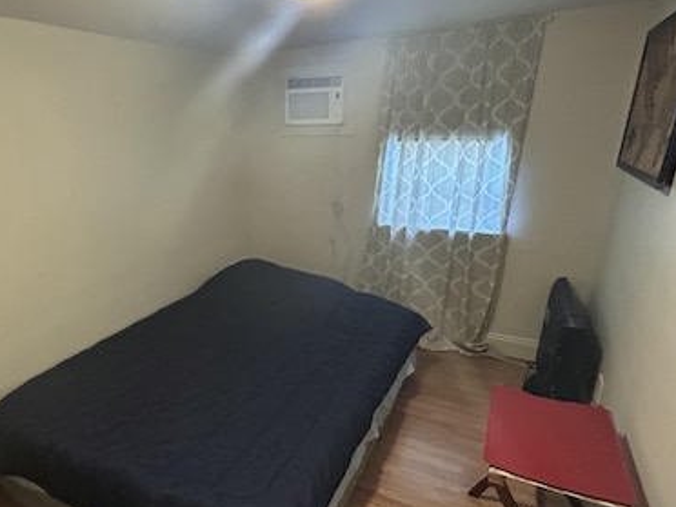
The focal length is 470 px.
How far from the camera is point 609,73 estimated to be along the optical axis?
9.43 ft

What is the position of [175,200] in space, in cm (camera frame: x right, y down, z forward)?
(-105, -33, 284)

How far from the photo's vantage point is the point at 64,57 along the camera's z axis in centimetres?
195

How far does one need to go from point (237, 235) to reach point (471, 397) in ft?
6.52

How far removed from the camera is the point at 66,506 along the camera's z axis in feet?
4.94

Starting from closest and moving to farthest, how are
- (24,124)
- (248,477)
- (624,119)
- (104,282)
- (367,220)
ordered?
(248,477) < (24,124) < (104,282) < (624,119) < (367,220)

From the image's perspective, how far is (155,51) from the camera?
2.54 meters

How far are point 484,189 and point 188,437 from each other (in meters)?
2.34

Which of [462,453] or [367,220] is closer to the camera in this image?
[462,453]

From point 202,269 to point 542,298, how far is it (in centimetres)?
225

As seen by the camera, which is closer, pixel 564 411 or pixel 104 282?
pixel 564 411

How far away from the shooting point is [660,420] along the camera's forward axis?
63.2 inches

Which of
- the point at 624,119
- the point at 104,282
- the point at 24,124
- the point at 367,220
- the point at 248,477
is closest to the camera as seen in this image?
the point at 248,477

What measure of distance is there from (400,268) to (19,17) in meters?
2.62

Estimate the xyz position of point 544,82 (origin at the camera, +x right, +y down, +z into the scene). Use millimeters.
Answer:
(1130, -969, 2975)

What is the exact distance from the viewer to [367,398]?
2035 mm

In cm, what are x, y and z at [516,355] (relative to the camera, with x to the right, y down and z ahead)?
(114, 69, 336)

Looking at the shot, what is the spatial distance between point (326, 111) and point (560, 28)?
141 centimetres

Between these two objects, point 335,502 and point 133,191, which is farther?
point 133,191

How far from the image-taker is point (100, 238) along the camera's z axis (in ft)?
7.45

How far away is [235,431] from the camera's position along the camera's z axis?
1699 mm

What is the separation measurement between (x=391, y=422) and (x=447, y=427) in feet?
0.94

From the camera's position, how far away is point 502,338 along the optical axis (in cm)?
337
